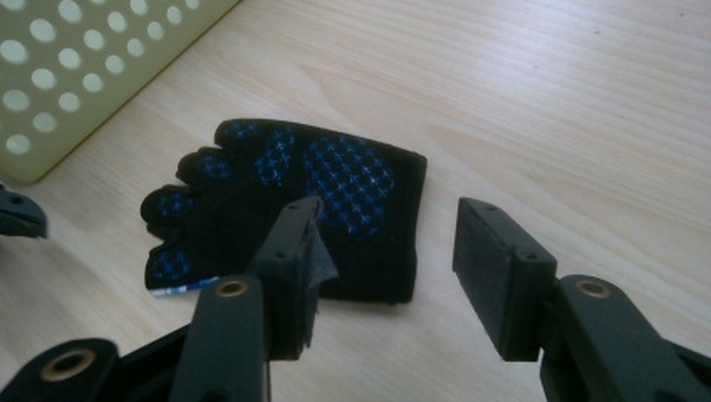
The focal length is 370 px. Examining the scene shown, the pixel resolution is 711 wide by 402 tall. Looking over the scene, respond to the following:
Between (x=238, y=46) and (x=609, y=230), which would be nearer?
(x=609, y=230)

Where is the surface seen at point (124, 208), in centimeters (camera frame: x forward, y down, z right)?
(18.0, 0.4, -11.4)

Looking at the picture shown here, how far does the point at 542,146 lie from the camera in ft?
0.572

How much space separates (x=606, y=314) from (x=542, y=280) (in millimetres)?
12

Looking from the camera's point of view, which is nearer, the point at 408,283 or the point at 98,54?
the point at 408,283

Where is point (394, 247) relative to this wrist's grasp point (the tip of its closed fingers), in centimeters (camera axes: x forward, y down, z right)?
(3.3, 1.2, 0.7)

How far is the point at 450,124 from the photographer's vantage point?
0.185m

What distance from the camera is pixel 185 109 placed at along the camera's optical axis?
0.677 ft

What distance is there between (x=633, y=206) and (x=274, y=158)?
0.161 metres

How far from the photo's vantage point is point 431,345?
140mm

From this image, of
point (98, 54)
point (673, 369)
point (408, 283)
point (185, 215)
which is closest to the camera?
point (673, 369)

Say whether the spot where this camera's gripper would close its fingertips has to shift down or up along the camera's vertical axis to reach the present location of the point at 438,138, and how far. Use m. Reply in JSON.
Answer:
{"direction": "up", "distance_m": 0.038}

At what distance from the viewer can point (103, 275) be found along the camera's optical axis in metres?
0.165

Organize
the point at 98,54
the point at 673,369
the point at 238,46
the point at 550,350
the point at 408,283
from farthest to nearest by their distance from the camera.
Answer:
1. the point at 238,46
2. the point at 98,54
3. the point at 408,283
4. the point at 550,350
5. the point at 673,369

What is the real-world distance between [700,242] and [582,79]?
9.4cm

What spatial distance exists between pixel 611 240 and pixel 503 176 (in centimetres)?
5.0

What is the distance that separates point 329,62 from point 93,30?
119mm

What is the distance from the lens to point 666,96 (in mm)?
181

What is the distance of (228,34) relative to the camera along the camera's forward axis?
23.2 cm

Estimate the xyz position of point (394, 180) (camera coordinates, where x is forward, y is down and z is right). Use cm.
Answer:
(16.2, -0.9, 1.8)

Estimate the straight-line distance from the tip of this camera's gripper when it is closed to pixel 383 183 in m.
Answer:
0.051

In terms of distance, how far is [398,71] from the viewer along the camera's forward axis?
0.205 m

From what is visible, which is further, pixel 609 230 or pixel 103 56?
pixel 103 56

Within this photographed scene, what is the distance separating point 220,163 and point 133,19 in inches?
3.66

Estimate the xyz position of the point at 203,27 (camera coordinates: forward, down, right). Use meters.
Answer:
(0.229, -0.110, -0.096)

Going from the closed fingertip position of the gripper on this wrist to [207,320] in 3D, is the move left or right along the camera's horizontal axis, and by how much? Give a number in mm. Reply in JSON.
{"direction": "left", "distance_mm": 33}

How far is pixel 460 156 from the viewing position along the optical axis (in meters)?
0.176
